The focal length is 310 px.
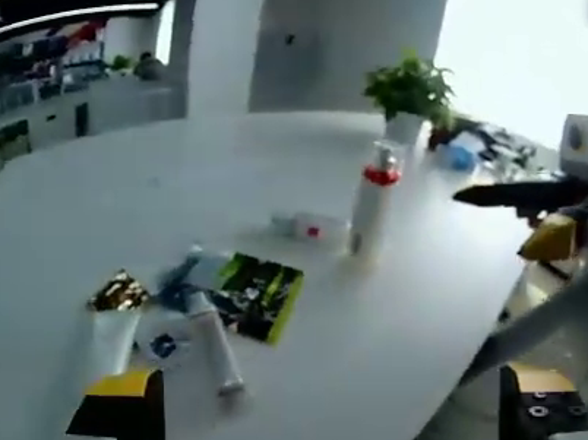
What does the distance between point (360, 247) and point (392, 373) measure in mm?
173

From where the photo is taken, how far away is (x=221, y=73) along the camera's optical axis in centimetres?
263.7

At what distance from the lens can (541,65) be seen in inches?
56.38

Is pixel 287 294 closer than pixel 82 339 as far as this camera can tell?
No

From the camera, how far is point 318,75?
2.88 meters

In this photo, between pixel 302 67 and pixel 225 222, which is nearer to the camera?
pixel 225 222

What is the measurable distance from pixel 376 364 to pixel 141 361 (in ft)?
0.73

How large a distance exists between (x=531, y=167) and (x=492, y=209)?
861 mm

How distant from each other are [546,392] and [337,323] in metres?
0.25

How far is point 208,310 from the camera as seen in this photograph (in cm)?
26.9

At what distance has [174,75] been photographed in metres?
2.58

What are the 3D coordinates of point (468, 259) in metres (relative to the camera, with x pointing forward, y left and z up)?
(0.438, -0.279, -0.061)

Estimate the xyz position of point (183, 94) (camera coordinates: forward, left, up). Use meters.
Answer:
(1.164, 0.466, 0.525)

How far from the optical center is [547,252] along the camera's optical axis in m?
0.15

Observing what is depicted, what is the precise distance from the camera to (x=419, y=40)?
6.883ft

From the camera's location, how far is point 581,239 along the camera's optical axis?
0.487ft

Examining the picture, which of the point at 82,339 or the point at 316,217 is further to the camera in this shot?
the point at 316,217

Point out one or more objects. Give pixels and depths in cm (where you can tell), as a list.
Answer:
- gold wrapper (119, 291): 30.3 cm
- small white box (315, 227): 43.6 cm
- white table (262, 160): 73.1 cm
- potted plant (410, 94): 95.1 cm
- white bottle (375, 199): 35.3 cm
- white chair (585, 326)
